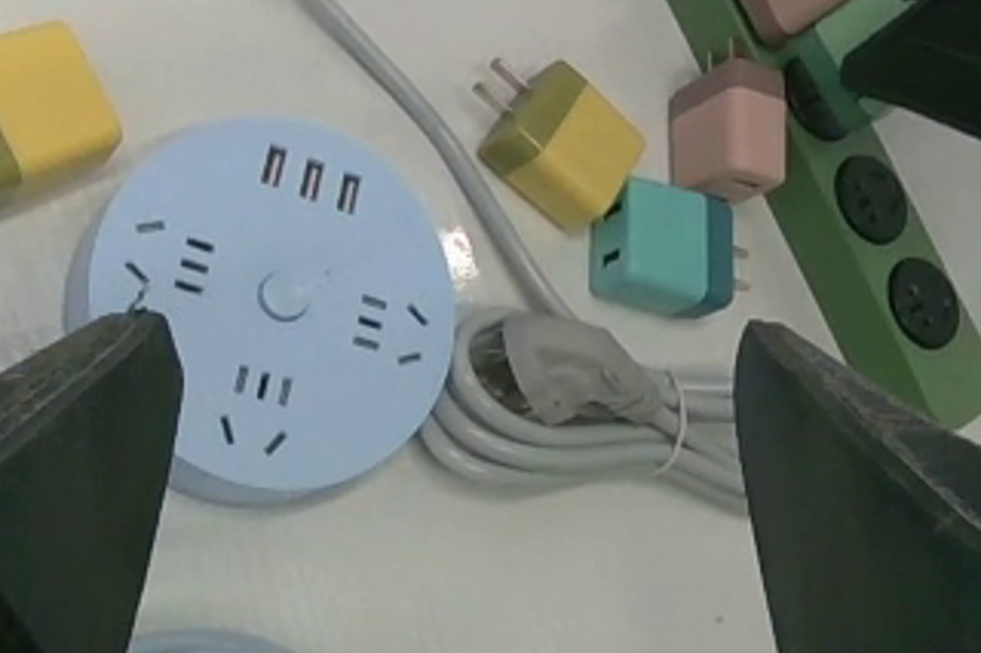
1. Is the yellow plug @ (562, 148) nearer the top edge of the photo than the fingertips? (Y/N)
Y
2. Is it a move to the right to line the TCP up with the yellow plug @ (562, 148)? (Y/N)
Y
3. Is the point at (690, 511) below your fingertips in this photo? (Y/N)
Y
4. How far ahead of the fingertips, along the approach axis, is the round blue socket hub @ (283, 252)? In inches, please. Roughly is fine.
5 in
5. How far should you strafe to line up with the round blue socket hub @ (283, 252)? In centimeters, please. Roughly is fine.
6 cm left
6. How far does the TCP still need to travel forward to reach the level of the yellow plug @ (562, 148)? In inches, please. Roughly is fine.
7 in
